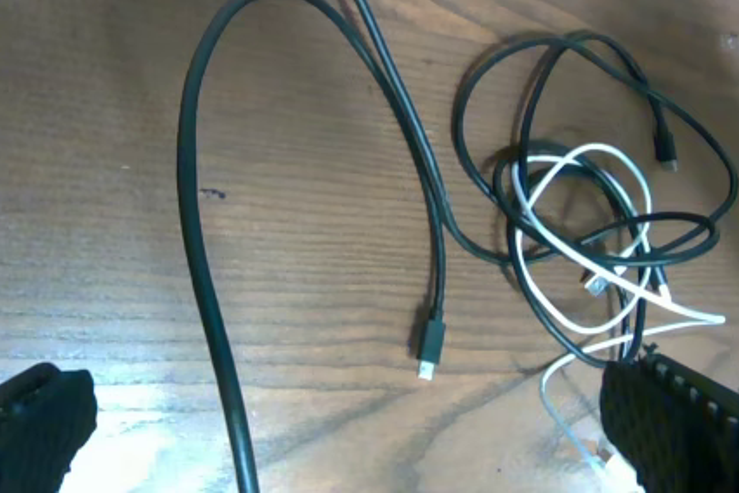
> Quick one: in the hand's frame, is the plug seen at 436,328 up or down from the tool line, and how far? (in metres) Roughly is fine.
0.11 metres down
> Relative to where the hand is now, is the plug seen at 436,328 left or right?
right
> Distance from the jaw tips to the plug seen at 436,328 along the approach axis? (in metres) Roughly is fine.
about 0.15 metres
